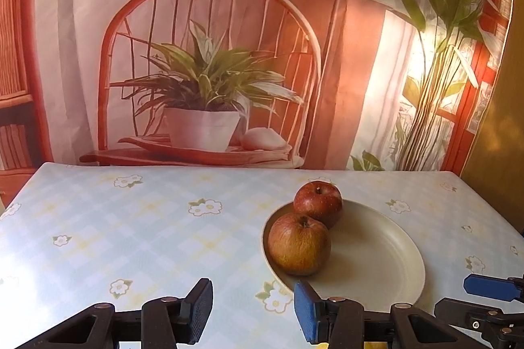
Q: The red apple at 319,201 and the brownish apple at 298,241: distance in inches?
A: I get 2.8 in.
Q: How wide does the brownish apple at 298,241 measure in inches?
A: Looks like 2.6 in.
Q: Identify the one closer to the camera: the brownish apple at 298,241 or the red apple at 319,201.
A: Pretty sure it's the brownish apple.
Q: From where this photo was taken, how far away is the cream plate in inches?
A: About 13.2 in from the camera.
